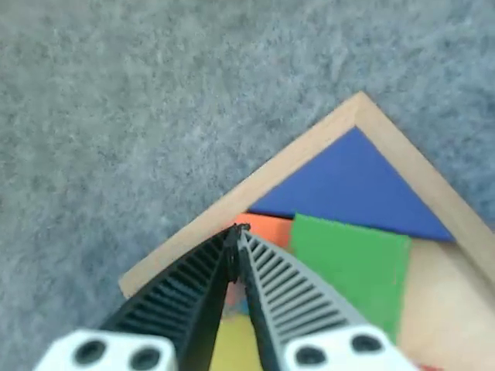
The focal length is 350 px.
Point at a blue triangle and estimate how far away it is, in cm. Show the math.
Position in the image: (348, 185)
Edge pixels: (351, 223), (364, 136)
Size in pixels = sqrt((364 - 351)^2 + (223 - 136)^2) = 88 px
True size: about 3.1 cm
Distance from the camera = focal length * true size / size in pixels = 350 * 3.1 / 88 = 12.3 cm
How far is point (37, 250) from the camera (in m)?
0.17
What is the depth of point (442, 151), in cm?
12.0
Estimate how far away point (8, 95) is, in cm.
20.0
